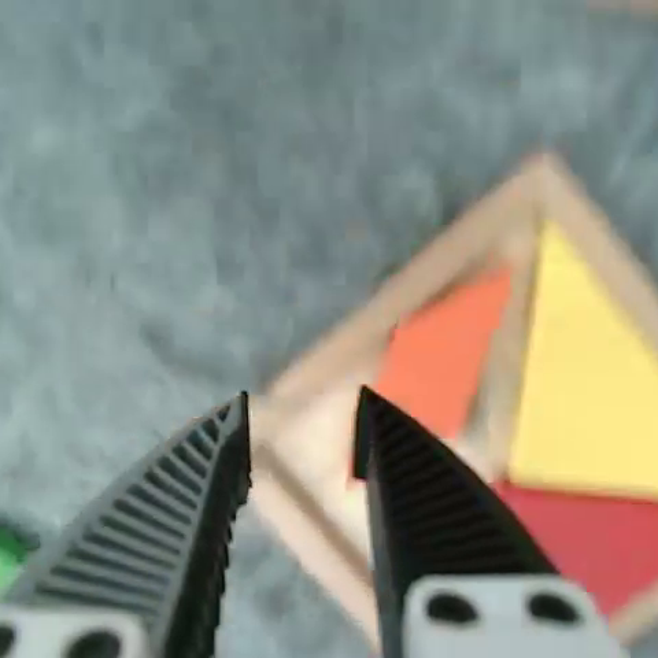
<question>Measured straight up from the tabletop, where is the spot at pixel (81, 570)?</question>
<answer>Its height is 10.4 centimeters.</answer>
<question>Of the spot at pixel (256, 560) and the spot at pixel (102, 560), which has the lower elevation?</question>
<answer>It's the spot at pixel (256, 560).</answer>
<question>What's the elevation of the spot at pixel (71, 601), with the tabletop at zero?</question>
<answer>Its height is 11.0 centimeters.</answer>
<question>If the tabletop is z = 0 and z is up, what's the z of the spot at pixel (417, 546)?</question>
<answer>It's 9.4 centimeters up.</answer>
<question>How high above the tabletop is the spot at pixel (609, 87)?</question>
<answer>Its height is 0.0 centimeters.</answer>
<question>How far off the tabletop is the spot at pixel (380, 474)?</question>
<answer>Its height is 7.7 centimeters.</answer>
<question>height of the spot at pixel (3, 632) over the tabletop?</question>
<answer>It's 11.6 centimeters up.</answer>
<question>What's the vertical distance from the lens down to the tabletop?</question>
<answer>The camera is at 17.5 centimeters.</answer>
